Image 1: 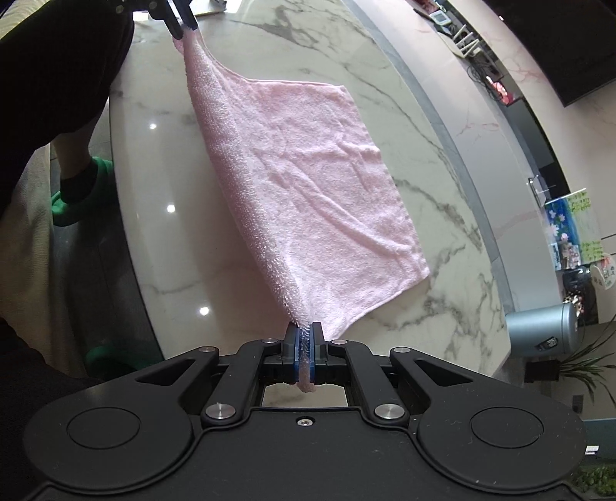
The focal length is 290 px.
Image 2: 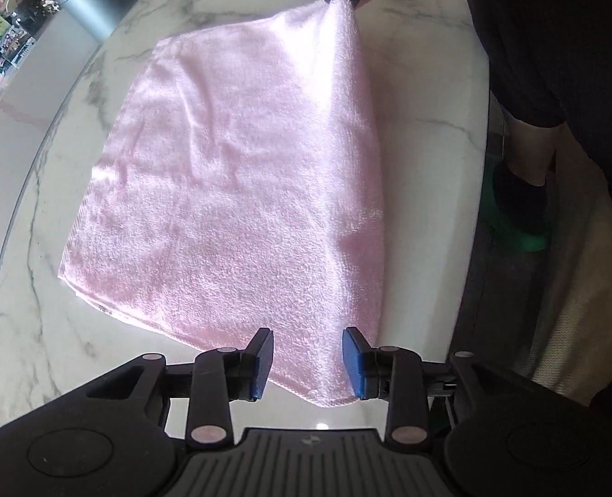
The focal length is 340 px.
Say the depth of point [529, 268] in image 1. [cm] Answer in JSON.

{"answer_cm": 114.1}

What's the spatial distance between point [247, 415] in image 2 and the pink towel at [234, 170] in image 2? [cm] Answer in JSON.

{"answer_cm": 16.9}

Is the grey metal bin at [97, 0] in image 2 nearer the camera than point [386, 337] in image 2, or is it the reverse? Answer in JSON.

{"answer": "point [386, 337] in image 2"}

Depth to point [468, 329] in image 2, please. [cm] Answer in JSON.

{"answer_cm": 52.7}

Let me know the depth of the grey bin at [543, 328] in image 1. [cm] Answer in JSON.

{"answer_cm": 94.2}

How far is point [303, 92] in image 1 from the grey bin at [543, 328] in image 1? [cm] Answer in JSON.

{"answer_cm": 133.8}

